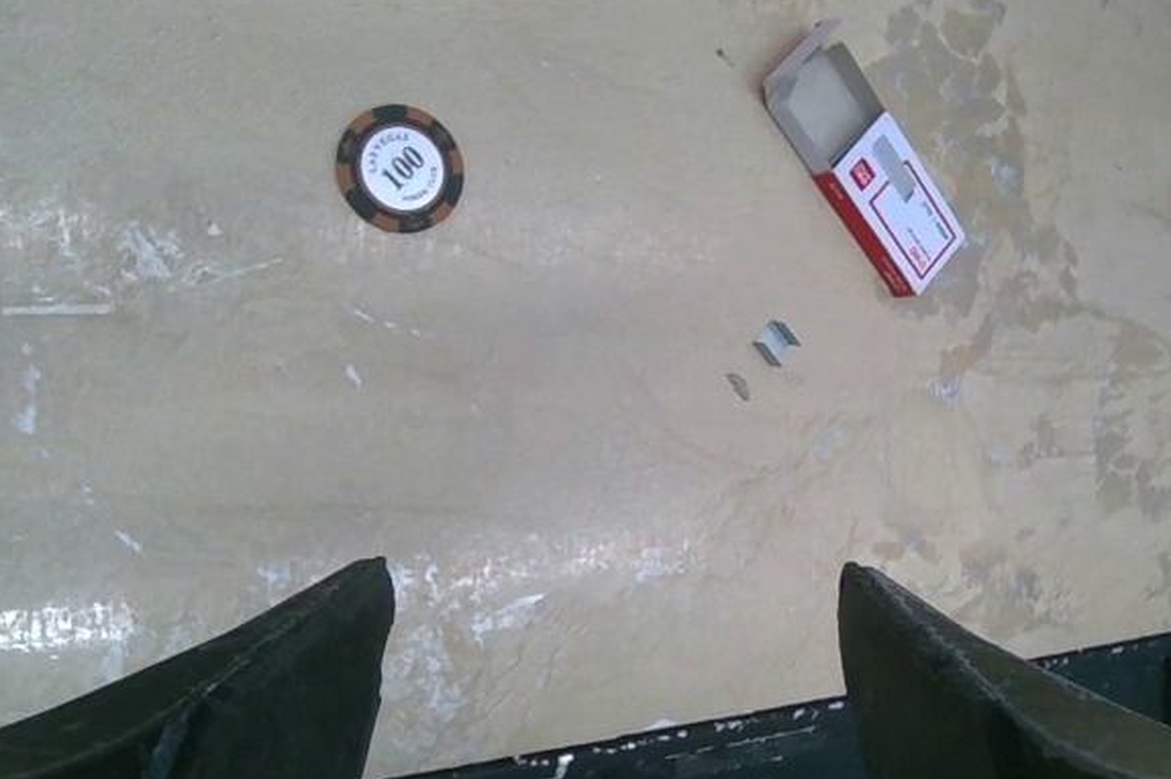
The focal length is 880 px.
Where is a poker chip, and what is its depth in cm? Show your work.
Location: (398, 158)
Edges: (357, 212), (442, 127)
Apparent span = √((442 − 357)² + (212 − 127)²) = 120 px
Physical span ≈ 3.9 cm
Depth = focal length × physical span / apparent span = 880 × 3.9 / 120 = 28.6 cm
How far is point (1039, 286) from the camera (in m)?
0.420
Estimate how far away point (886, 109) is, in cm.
35.0
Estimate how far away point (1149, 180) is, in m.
0.445
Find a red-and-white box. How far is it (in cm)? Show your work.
Location: (825, 111)
Edges: (794, 52), (932, 278)
Apparent span = √((932 − 794)² + (278 − 52)²) = 265 px
Physical span ≈ 10.9 cm
Depth = focal length × physical span / apparent span = 880 × 10.9 / 265 = 36.2 cm
